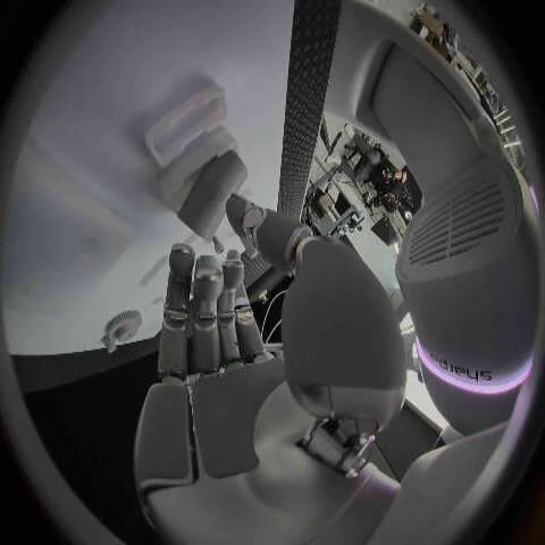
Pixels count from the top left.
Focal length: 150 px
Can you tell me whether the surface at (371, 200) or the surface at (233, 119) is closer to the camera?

the surface at (233, 119)

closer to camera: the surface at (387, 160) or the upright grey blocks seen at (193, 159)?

the upright grey blocks seen at (193, 159)

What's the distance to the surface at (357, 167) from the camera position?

71.4 inches

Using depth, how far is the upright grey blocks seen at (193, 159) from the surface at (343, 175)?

103.5 inches

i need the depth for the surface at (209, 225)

4.5 inches

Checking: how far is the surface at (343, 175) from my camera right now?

82.3 inches

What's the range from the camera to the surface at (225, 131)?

3.8 inches

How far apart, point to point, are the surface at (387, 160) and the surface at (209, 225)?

112.6 inches

